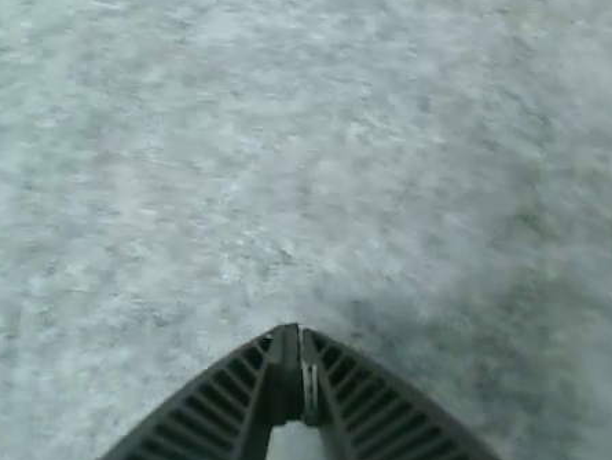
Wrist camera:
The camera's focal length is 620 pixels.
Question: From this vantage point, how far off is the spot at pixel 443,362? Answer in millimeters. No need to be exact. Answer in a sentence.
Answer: From the lens, the spot at pixel 443,362 is about 159mm away.

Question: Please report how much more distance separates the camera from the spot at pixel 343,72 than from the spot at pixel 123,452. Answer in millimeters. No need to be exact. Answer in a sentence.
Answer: The difference in camera distance, the spot at pixel 343,72 minus the spot at pixel 123,452, is 102mm.

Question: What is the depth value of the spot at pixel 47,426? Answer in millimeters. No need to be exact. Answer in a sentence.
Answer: The depth at the spot at pixel 47,426 is 162mm.

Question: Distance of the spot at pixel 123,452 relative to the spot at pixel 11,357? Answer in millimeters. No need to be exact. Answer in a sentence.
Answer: The spot at pixel 11,357 and the spot at pixel 123,452 sit about 91mm from each other.

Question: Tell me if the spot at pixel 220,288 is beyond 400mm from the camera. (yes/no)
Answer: No.

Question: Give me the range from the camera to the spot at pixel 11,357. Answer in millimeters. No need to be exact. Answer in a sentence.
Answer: From the viewpoint of this photo, the spot at pixel 11,357 is 170mm away.

